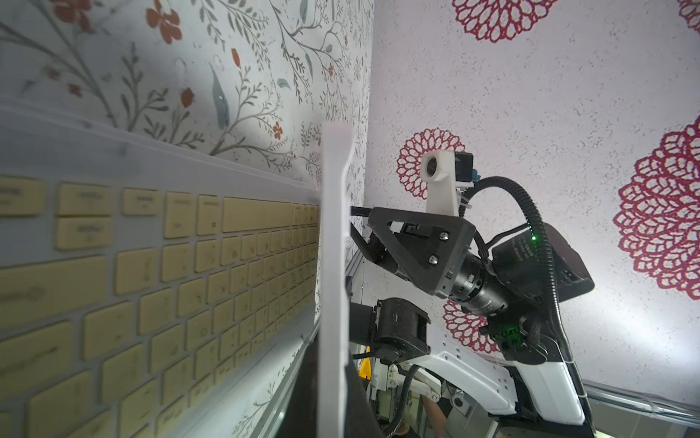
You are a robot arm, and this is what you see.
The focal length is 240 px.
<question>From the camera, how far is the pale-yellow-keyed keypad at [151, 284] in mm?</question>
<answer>About 101 mm.</answer>
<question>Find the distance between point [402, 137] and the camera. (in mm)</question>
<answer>About 644 mm.</answer>
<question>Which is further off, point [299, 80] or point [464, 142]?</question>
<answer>Point [464, 142].</answer>
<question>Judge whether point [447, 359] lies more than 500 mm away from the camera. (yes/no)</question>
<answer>No.</answer>
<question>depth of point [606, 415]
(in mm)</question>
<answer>About 586 mm.</answer>
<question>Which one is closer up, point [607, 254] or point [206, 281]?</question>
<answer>Point [206, 281].</answer>
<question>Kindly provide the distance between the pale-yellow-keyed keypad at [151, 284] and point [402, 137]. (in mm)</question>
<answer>About 641 mm.</answer>
